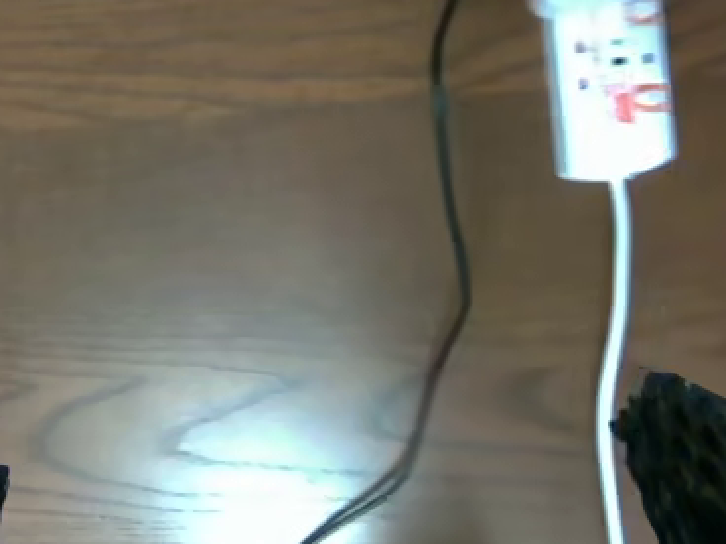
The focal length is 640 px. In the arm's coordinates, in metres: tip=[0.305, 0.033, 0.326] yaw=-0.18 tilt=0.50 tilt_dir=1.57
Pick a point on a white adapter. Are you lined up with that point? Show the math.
White adapter: at (596, 2)
Where the gripper would land: (338, 301)
Error right in the picture ≈ 0.151 m
Error up in the picture ≈ 0.177 m
Picture right, in the arm's axes = (cos(yaw), sin(yaw)) = (cos(-0.18), sin(-0.18)) = (0.984, -0.179)
Picture up, in the arm's axes = (-sin(yaw), cos(yaw)) = (0.179, 0.984)
Move = error right × picture right + error up × picture up = 0.151 × (0.984, -0.179) + 0.177 × (0.179, 0.984) = (0.180, 0.147) m
Goal = tip + move = (0.305, 0.033) + (0.180, 0.147) = (0.485, 0.180) m
Distance to move = √(0.180² + 0.147²) = 0.232 m
Lined up (within 0.02 m)? 0.232 ≥ 0.02, so no
